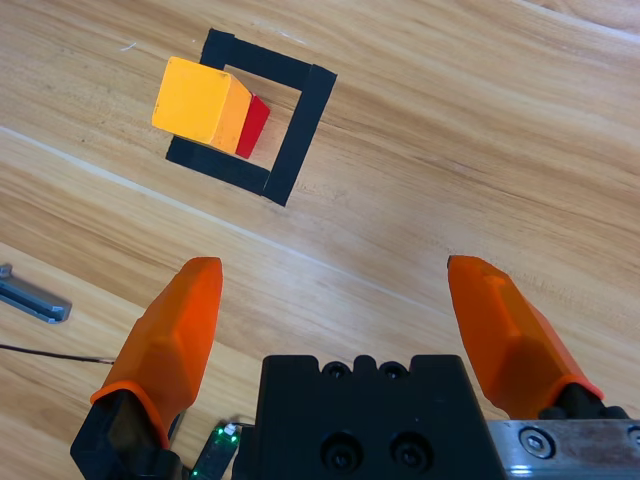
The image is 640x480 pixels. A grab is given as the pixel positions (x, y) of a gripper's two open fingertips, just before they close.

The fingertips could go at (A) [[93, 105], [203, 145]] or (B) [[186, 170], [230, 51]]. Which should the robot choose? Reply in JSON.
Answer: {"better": "B", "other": "finger_hits_object"}

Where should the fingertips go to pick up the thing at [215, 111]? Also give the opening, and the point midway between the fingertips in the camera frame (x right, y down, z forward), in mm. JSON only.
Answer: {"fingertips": [[155, 93], [271, 133]], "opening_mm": 81, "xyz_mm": [-67, -85, 245]}

